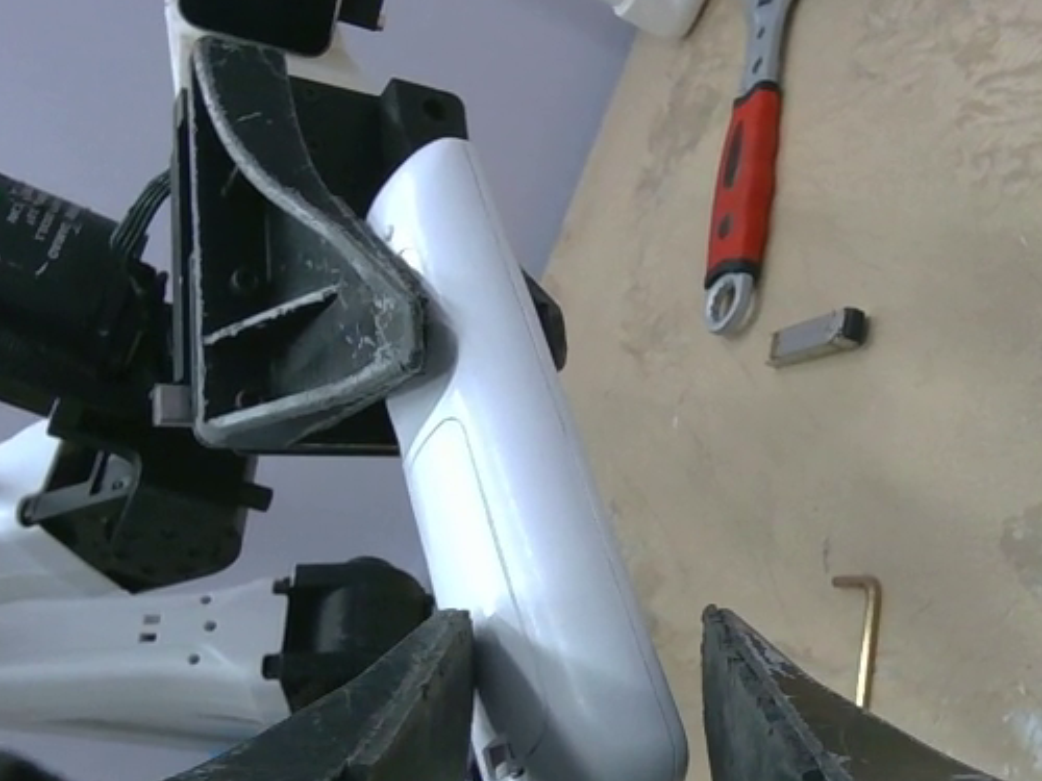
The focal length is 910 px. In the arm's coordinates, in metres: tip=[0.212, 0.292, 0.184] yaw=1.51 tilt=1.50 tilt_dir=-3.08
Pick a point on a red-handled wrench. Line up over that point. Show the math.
Red-handled wrench: pixel (728, 296)
Where the gripper would land: (588, 630)
Offset right in the picture ≈ -0.125 m (as if seen from straight overhead; perspective puts the point's pixel right of the landing spot)
Offset up in the picture ≈ 0.265 m
Picture right, in the arm's axes = (cos(yaw), sin(yaw)) = (cos(1.51), sin(1.51)) = (0.061, 0.998)
Picture up, in the arm's axes = (-sin(yaw), cos(yaw)) = (-0.998, 0.061)
Move = offset right · picture right + offset up · picture up = -0.125 · (0.061, 0.998) + 0.265 · (-0.998, 0.061) = (-0.272, -0.109) m
Target = tip + move = (0.212, 0.292) + (-0.272, -0.109) = (-0.060, 0.183) m
Length of the move = √((-0.272)² + (-0.109)²) = 0.293 m
Already lined up (within 0.02 m)? 0.293 ≥ 0.02, so no
